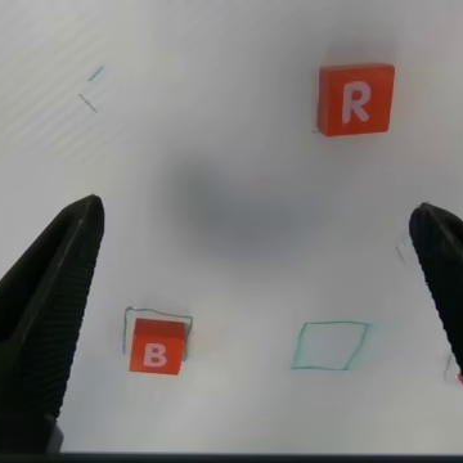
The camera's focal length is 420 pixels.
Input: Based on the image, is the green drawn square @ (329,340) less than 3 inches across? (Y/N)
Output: Y
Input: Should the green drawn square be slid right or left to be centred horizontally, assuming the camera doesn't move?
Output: left
